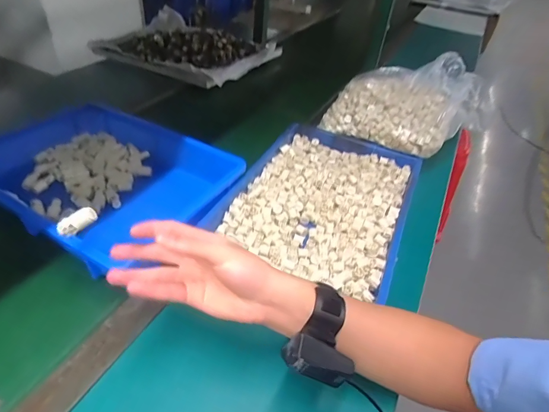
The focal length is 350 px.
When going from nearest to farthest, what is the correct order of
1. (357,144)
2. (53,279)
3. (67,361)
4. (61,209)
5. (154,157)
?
(67,361) → (53,279) → (61,209) → (154,157) → (357,144)

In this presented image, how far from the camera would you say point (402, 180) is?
700mm

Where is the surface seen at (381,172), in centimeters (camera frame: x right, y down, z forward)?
(22.0, -7.0, 73.0)

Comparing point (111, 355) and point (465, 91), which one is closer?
point (111, 355)

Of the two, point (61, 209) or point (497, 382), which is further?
point (61, 209)

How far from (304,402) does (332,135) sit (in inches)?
21.18

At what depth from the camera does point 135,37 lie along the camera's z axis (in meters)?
1.234

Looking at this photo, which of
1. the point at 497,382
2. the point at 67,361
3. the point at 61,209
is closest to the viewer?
the point at 497,382

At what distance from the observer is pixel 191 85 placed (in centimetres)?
100.4

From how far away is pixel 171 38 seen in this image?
1147 millimetres

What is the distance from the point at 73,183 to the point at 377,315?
0.560 m

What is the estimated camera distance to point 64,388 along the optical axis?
0.394 m

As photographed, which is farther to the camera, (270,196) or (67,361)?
(270,196)

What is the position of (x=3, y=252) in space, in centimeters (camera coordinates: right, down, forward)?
(-46.1, 7.9, 59.2)

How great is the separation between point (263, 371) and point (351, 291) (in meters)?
0.154

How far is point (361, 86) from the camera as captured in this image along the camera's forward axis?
2.532 feet

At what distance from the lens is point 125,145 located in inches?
29.36

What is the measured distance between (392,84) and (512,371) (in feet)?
2.044

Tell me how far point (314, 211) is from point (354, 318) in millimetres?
254

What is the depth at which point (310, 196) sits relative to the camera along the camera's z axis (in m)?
0.645

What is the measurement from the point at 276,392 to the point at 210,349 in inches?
3.49

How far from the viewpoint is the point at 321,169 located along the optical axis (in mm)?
734

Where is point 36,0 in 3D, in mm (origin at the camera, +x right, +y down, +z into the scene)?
(-1395, -1204, 2009)
